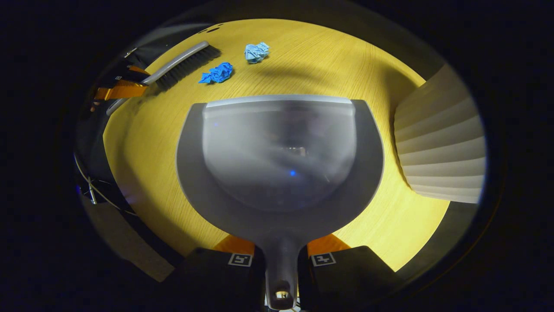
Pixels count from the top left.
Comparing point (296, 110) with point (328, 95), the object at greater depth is point (328, 95).
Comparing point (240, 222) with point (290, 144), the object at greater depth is point (290, 144).
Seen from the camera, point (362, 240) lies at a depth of 13.3 cm.
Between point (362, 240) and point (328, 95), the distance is 23.5 cm.
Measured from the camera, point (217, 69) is 15.1 cm away.
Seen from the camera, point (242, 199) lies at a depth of 14.3 cm.
